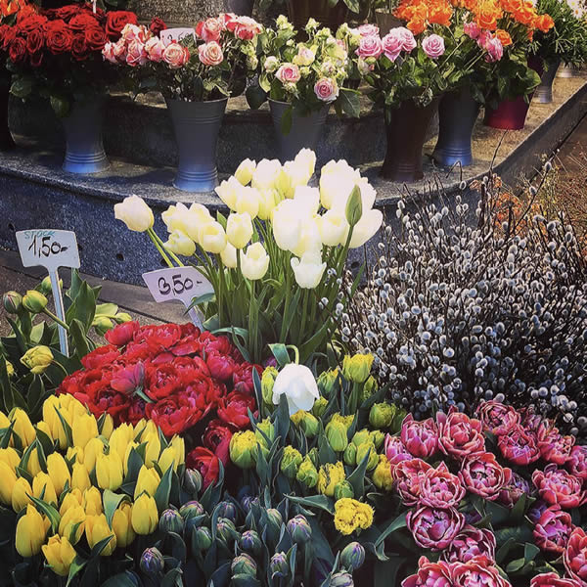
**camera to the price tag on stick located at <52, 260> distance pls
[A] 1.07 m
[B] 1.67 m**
[B]

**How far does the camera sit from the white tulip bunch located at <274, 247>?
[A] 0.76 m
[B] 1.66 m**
[B]

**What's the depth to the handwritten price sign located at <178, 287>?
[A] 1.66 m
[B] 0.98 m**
[A]

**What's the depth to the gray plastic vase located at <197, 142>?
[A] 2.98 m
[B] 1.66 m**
[A]

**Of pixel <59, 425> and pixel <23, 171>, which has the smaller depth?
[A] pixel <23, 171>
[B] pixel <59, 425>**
[B]

